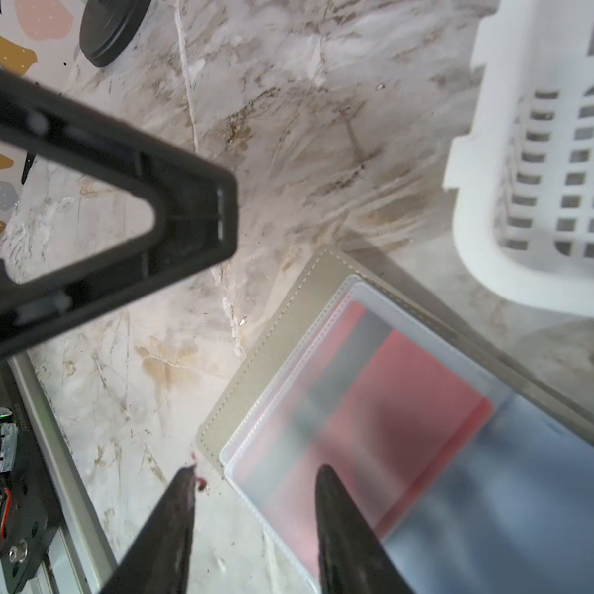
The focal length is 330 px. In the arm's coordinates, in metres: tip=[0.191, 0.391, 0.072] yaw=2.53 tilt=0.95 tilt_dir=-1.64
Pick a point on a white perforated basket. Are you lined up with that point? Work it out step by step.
White perforated basket: pixel (589, 170)
Going straight down, the gripper lands at: (334, 463)
Gap right in the picture ≈ 0.095 m
Gap up in the picture ≈ 0.089 m
Picture right, in the arm's axes = (cos(yaw), sin(yaw)) = (cos(2.53), sin(2.53)) = (-0.819, 0.574)
Picture up, in the arm's axes = (-sin(yaw), cos(yaw)) = (-0.574, -0.819)
Move = gap right × picture right + gap up × picture up = 0.095 × (-0.819, 0.574) + 0.089 × (-0.574, -0.819) = (-0.129, -0.018) m
Goal = tip + move = (0.191, 0.391) + (-0.129, -0.018) = (0.062, 0.373) m
Distance to move = √((-0.129)² + (-0.018)²) = 0.130 m
Lined up (within 0.02 m)? 0.130 ≥ 0.02, so no
